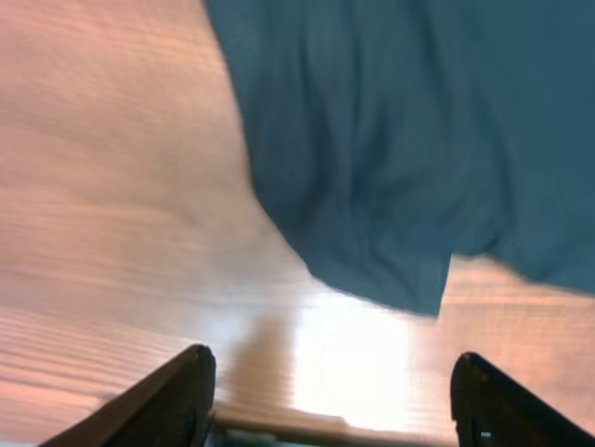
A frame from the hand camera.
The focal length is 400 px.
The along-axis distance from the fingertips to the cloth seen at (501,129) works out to 0.296 meters.
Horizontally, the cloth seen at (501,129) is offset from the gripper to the right.
